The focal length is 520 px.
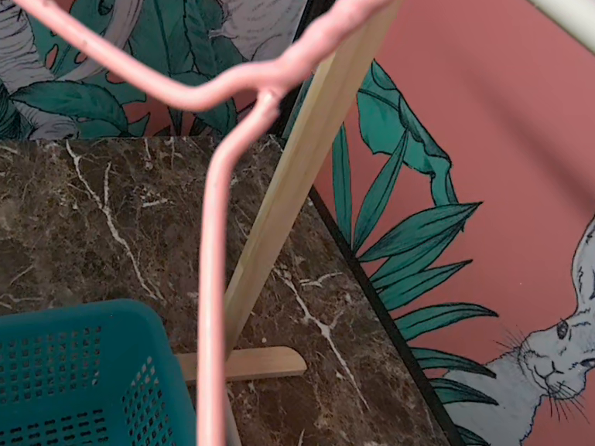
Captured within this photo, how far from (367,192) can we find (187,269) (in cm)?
27.8

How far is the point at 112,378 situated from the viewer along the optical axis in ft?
1.55

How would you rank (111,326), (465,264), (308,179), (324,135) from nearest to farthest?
1. (324,135)
2. (308,179)
3. (111,326)
4. (465,264)

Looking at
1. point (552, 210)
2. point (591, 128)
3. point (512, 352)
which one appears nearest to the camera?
point (591, 128)

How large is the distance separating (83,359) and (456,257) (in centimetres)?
42.7

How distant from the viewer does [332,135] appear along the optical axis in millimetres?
359

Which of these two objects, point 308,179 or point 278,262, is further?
point 278,262

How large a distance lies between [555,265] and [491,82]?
18.5 cm

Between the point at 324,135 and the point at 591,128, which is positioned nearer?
the point at 324,135

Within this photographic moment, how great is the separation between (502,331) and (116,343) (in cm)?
40.4

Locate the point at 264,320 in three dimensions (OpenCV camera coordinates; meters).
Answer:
(-0.045, 0.109, 0.625)

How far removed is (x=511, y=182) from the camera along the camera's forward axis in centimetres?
58.2

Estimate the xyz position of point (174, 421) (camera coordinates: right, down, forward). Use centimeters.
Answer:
(-10.0, 14.8, 40.2)

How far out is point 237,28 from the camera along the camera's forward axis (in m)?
0.77

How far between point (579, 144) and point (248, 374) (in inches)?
14.79

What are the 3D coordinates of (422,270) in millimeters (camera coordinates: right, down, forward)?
(147, 56, 685)

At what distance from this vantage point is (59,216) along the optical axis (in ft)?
2.00

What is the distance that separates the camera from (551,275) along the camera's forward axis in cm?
55.5

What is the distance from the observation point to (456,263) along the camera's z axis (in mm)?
643

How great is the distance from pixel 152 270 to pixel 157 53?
0.31m

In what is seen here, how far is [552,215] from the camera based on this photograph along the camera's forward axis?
1.801ft

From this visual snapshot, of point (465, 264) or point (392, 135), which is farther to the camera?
point (392, 135)

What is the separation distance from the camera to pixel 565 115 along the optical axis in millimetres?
533
